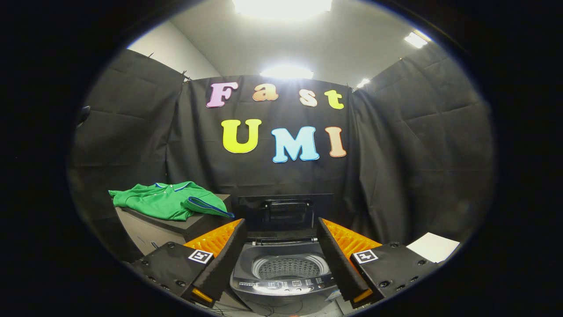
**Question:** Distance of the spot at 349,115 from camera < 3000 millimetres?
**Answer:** Yes

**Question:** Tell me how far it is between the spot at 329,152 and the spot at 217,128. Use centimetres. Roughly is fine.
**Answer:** 94 centimetres

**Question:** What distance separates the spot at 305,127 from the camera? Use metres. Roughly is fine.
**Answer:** 1.12 metres

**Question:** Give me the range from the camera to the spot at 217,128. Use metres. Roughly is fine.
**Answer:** 1.03 metres

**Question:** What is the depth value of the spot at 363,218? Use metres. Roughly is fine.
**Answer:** 0.98 metres

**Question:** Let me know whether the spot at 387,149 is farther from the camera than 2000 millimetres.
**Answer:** No

